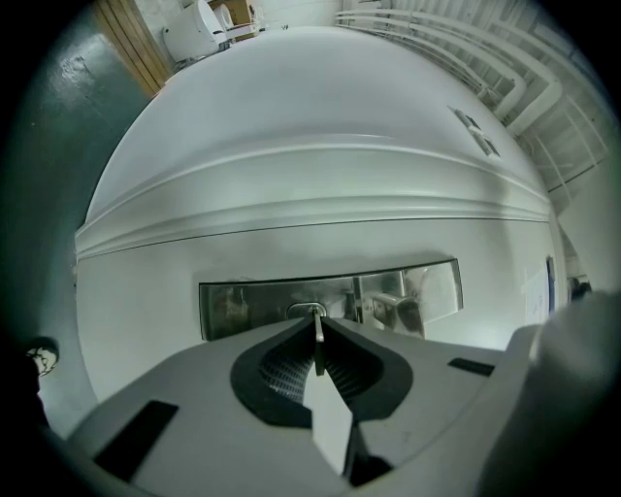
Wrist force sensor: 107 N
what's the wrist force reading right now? The wrist force sensor reads 107 N.
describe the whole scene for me A fisheye wrist view shows a grey gripper in front of a large white door-like surface with a shiny metal plate on it. The floor on the left is dark green, with a patterned shoe near the edge. White pipes run along the wall at the upper right.
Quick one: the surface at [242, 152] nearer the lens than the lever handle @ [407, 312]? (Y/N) N
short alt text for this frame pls Gripper facing a white panelled surface
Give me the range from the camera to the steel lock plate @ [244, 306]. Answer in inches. 5.5 in
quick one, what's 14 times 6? 14 times 6 is 84.
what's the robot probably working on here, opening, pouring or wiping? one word Opening
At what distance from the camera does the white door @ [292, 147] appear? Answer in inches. 6.3 in
